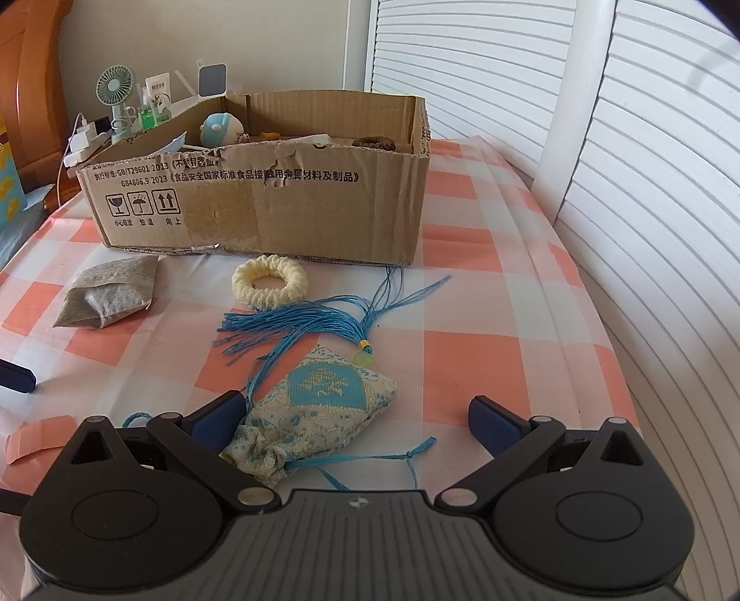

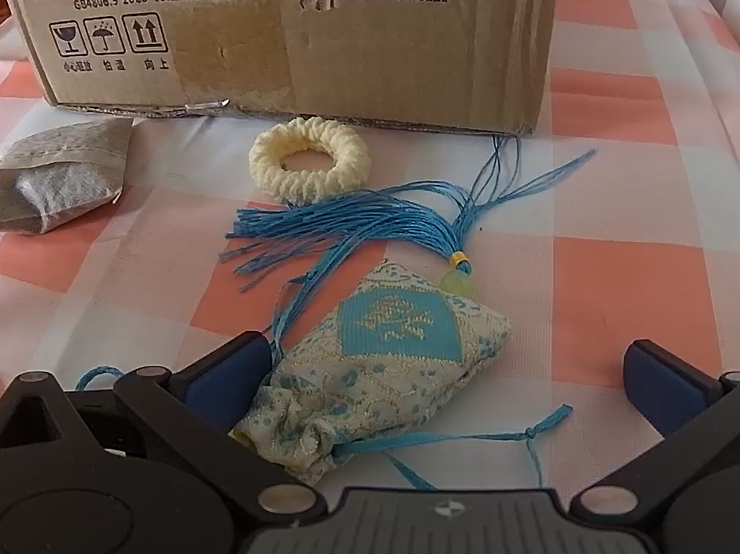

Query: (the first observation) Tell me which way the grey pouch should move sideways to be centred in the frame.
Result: right
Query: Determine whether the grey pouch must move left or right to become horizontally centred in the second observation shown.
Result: right
